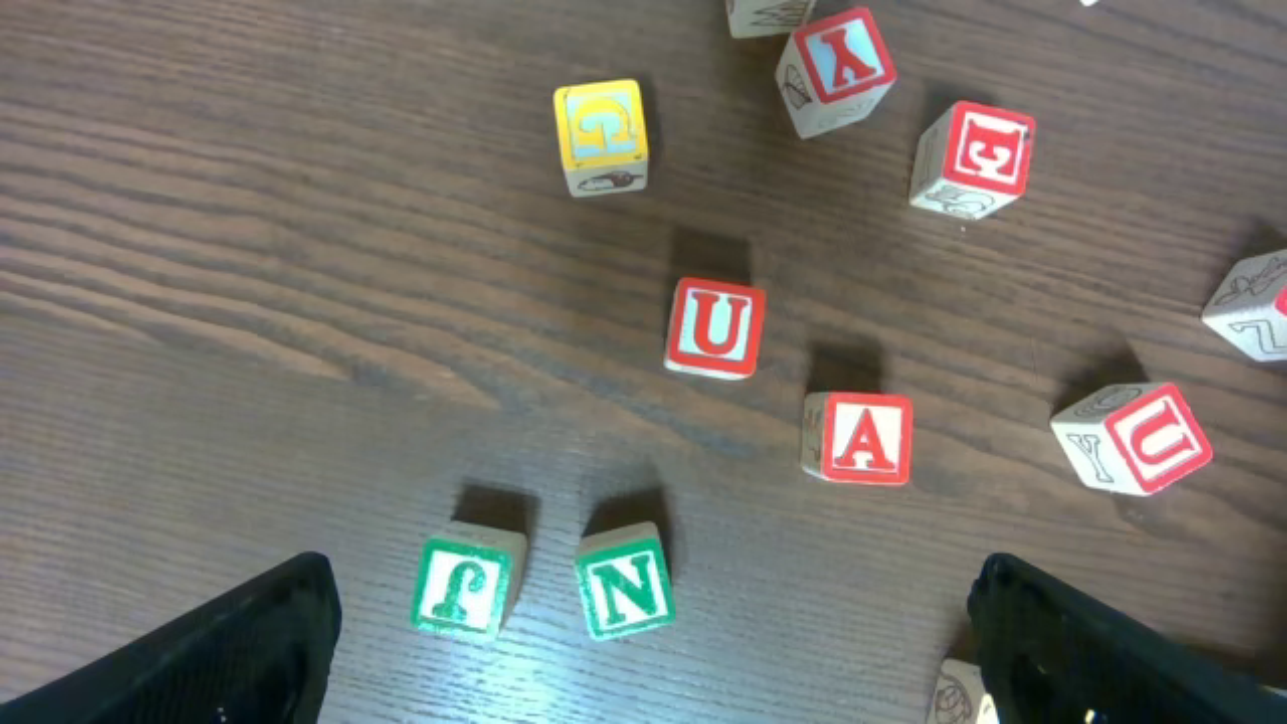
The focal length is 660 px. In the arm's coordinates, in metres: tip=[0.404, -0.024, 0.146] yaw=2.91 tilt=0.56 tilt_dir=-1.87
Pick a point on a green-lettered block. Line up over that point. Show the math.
Green-lettered block: at (624, 576)
Spot straight below the gripper: (626, 493)
Error right in the image ≈ 0.000 m
Error up in the image ≈ -0.025 m
Image right, in the arm's axes = (cos(yaw), sin(yaw)) = (cos(2.91), sin(2.91)) = (-0.973, 0.230)
Image up, in the arm's axes = (-sin(yaw), cos(yaw)) = (-0.230, -0.973)
Move = error right × image right + error up × image up = 0.000 × (-0.973, 0.230) + (-0.025) × (-0.230, -0.973) = (0.006, 0.024) m
New position = tip + move = (0.404, -0.024) + (0.006, 0.024) = (0.410, 0.000) m
Distance to move = √(0.006² + 0.024²) = 0.025 m
Lined up before moving (within 0.02 m)? 0.025 ≥ 0.02, so no
